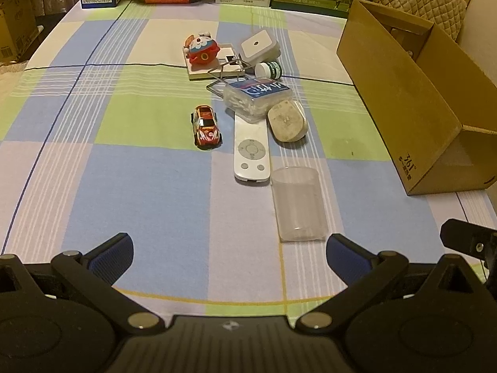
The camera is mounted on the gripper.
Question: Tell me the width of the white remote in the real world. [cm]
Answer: ~4.0 cm

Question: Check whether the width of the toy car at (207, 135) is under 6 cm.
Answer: yep

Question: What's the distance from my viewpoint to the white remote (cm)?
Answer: ~32.8 cm

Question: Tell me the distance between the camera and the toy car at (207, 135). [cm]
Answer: ~34.4 cm

